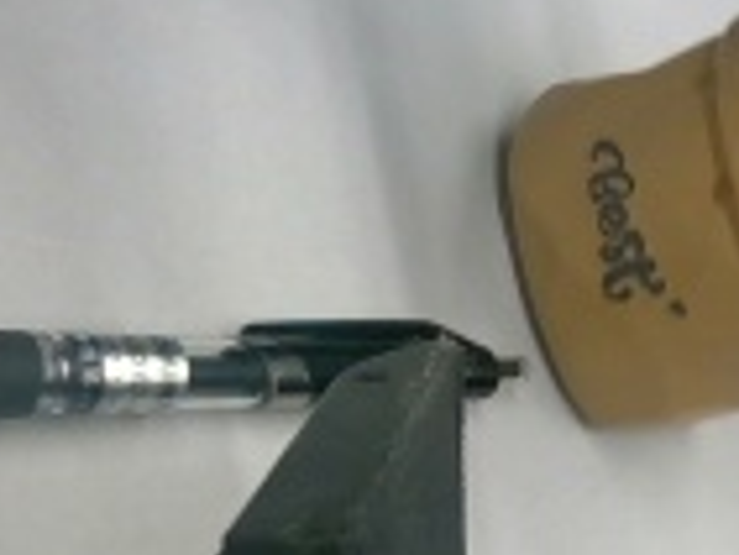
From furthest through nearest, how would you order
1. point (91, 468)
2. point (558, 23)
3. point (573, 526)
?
point (558, 23), point (573, 526), point (91, 468)

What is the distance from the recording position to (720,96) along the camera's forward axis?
204 millimetres

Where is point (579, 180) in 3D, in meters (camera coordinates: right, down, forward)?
(0.042, -0.019, 0.227)

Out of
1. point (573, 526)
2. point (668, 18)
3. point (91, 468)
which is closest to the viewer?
point (91, 468)

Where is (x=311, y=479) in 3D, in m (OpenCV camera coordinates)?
(-0.003, 0.013, 0.076)

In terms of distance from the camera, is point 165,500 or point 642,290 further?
point 642,290

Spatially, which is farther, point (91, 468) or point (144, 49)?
point (144, 49)

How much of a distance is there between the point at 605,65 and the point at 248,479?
159 mm

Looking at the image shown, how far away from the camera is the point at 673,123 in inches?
8.32

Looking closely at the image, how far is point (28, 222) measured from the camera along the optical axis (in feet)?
0.601

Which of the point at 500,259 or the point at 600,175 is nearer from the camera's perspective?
the point at 600,175

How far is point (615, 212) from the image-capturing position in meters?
0.218

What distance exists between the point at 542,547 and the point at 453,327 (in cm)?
4.7

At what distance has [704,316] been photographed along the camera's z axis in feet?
0.682

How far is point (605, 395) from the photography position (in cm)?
23.1

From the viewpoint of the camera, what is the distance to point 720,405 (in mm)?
224

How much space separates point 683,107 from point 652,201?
19mm

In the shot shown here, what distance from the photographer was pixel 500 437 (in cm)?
22.5

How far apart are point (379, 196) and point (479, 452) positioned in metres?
0.053

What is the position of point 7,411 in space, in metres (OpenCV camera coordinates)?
(-0.046, 0.018, 0.163)

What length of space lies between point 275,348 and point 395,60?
0.081 m

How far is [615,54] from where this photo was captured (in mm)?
300
